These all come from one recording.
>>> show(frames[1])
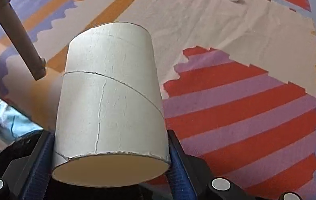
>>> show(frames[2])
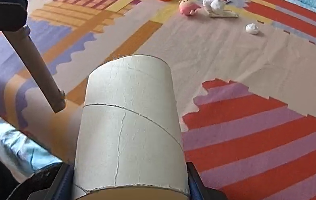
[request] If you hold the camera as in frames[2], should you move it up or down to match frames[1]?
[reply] down
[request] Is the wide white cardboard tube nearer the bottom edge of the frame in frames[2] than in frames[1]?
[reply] yes
